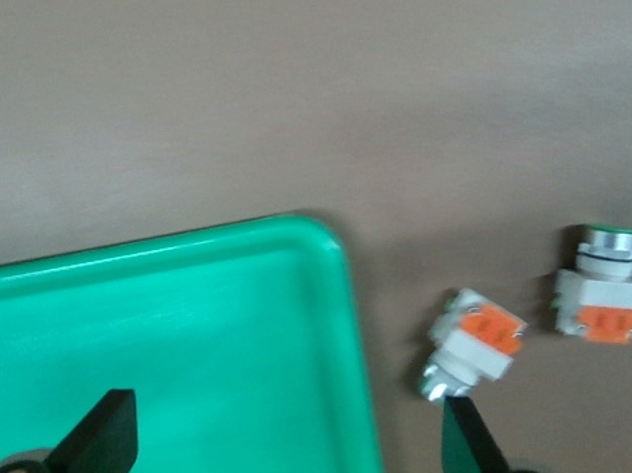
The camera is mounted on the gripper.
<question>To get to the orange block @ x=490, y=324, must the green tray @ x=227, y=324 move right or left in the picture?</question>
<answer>right</answer>
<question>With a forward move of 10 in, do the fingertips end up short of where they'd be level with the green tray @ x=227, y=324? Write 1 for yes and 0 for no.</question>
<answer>0</answer>
